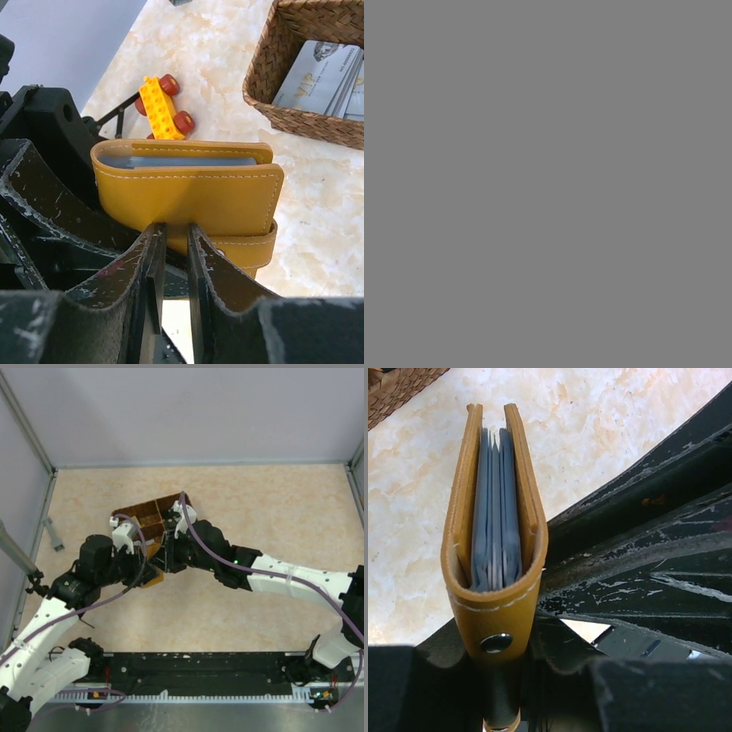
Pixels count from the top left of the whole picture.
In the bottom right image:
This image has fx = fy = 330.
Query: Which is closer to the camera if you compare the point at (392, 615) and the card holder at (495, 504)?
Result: the card holder at (495, 504)
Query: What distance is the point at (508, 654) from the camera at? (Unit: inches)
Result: approx. 2.9 in
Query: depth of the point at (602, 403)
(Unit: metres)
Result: approx. 0.420 m
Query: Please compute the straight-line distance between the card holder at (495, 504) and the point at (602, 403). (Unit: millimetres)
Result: approx. 394 mm
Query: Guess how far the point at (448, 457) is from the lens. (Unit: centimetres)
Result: approx. 30.0 cm
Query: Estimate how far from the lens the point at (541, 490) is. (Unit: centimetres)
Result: approx. 36.2 cm
